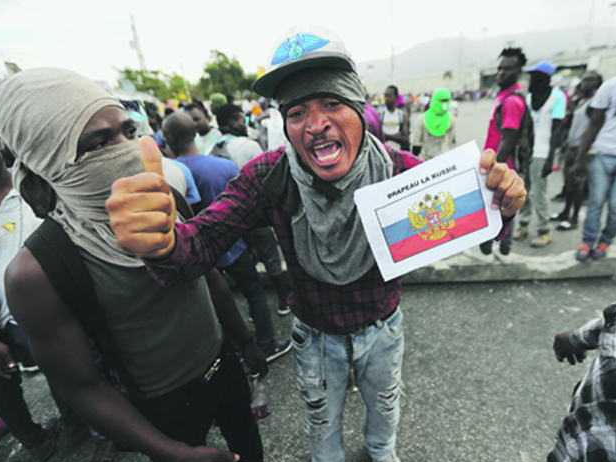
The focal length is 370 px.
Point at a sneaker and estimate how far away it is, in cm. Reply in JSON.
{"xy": [47, 441], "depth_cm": 167.7}
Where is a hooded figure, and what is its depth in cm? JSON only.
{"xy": [435, 127], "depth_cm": 350.1}
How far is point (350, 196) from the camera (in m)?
1.028
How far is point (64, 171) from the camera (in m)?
0.854
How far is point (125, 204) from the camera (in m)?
0.738
